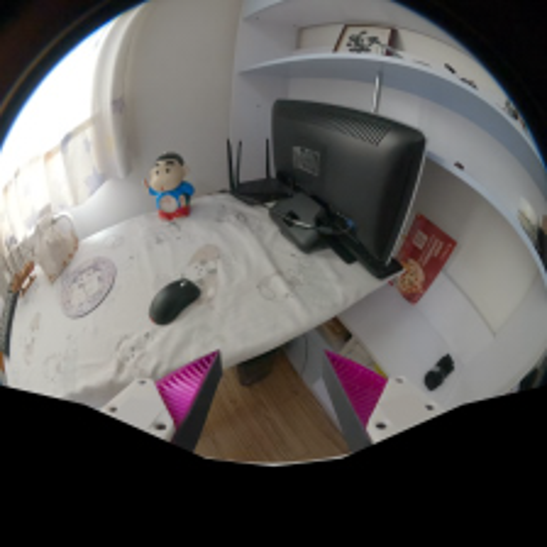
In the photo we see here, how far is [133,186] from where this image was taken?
2.466 ft

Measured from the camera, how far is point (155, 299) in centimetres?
40.1

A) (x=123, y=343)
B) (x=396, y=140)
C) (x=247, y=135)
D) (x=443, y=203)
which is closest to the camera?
(x=396, y=140)

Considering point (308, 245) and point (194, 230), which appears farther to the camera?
point (194, 230)

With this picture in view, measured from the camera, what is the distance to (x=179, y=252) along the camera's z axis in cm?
53.6

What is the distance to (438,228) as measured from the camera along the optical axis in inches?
19.74

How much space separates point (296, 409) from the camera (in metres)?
1.067

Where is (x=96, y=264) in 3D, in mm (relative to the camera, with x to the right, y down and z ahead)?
(-529, -23, 468)

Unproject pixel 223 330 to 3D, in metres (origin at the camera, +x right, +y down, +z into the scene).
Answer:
(-0.098, 0.113, 0.398)

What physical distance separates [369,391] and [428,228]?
652 millimetres

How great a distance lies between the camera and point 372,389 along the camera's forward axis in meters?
0.092

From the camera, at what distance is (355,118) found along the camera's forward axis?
31.0cm

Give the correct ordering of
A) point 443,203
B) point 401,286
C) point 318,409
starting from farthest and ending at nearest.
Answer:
point 318,409
point 401,286
point 443,203

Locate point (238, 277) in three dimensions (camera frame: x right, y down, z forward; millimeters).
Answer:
(-84, 11, 498)

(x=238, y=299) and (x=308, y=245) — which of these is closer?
(x=238, y=299)

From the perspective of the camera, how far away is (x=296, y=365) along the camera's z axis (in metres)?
1.174

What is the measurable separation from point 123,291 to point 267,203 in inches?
22.13

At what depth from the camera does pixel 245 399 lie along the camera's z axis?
3.557ft

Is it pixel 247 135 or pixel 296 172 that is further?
pixel 247 135

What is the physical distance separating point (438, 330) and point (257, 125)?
117.1 cm

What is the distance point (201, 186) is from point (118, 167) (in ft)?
1.426

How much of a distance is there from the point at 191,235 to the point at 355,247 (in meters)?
0.472

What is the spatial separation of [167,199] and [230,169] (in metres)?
0.262
